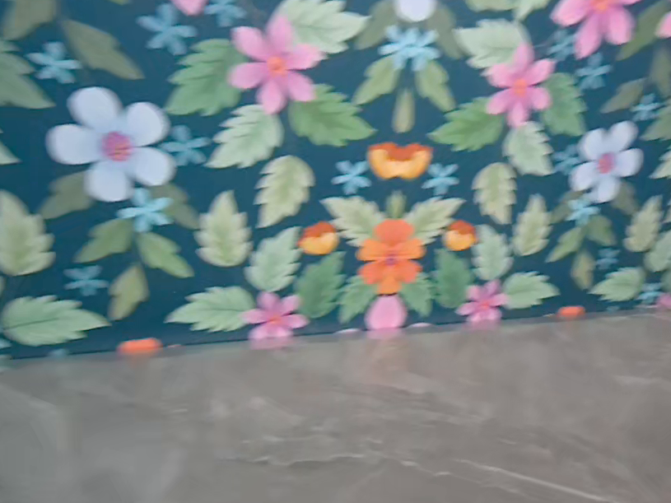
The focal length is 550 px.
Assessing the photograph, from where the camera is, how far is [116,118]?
51.5 centimetres

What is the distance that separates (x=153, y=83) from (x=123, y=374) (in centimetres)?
24.1

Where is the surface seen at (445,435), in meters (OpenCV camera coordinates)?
(0.099, 0.155, 0.475)

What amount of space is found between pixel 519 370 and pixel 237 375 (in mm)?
283

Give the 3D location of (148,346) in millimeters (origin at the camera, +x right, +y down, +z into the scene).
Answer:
(-180, 92, 602)

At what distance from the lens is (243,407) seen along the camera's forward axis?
50.8 cm

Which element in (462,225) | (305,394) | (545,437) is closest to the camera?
(545,437)

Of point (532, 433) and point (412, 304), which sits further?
point (412, 304)

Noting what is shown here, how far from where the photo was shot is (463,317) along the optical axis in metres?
0.658

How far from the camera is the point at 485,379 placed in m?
0.543

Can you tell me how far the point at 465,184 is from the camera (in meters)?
0.589

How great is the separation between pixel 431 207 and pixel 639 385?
0.289 m

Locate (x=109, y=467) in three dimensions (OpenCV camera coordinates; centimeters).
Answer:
(-16.5, 15.5, 45.2)

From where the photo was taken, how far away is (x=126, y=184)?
53.9 centimetres

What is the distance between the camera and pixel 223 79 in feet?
1.685

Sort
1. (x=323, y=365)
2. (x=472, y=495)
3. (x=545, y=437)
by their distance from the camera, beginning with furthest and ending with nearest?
1. (x=323, y=365)
2. (x=545, y=437)
3. (x=472, y=495)

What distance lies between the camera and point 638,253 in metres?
0.664

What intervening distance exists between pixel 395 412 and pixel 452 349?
117 mm

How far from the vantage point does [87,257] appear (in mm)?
559

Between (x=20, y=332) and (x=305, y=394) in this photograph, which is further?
(x=20, y=332)

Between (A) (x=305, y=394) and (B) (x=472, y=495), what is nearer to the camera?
(B) (x=472, y=495)

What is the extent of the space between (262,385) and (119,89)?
10.35 inches

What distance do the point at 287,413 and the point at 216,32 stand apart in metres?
0.307
